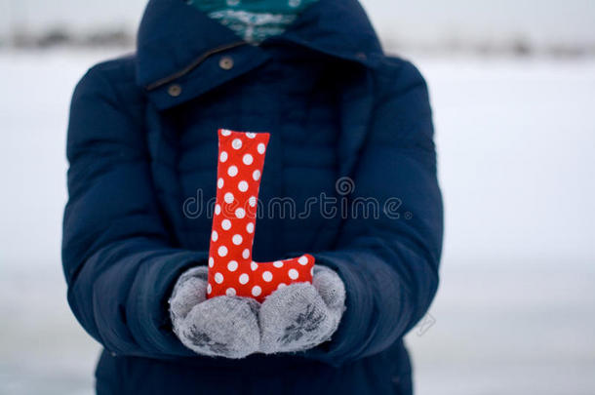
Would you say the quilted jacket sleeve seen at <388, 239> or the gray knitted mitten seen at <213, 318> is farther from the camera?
the quilted jacket sleeve
